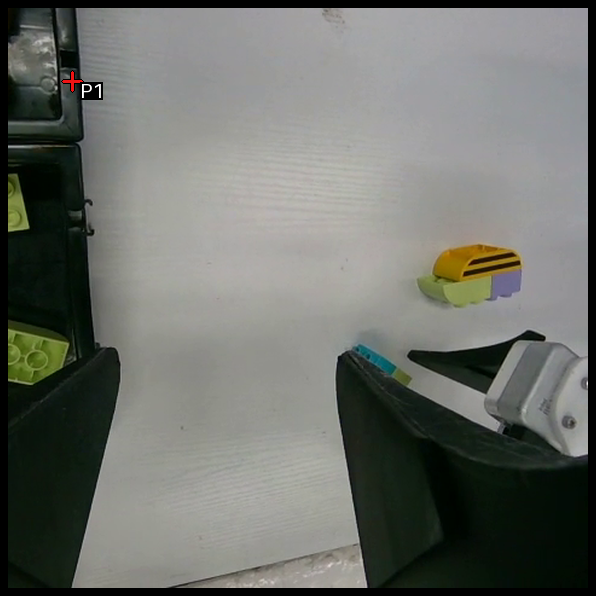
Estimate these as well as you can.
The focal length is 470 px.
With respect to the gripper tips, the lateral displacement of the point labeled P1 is 7.0 centimetres left.
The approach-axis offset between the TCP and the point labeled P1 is 12.6 centimetres.
